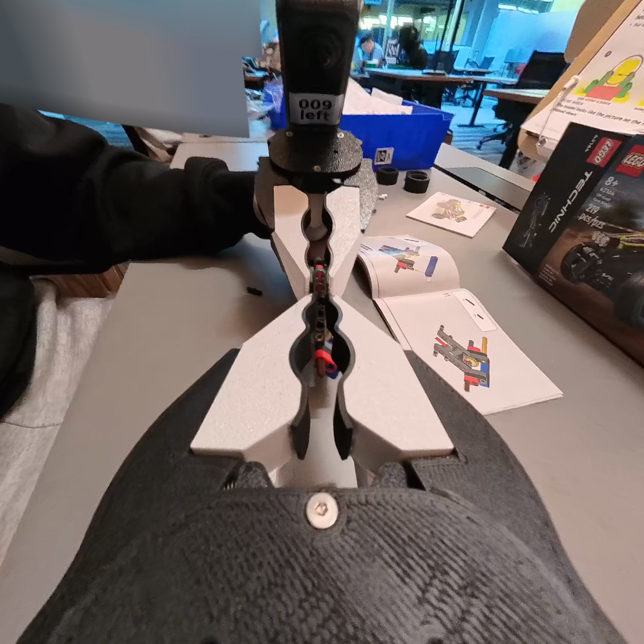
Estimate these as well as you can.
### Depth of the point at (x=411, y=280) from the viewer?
28.6 cm

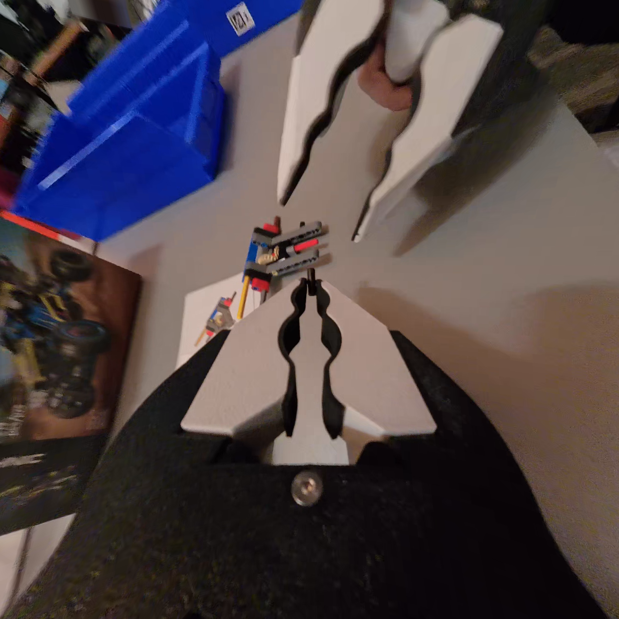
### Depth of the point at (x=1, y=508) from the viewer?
20.7 cm

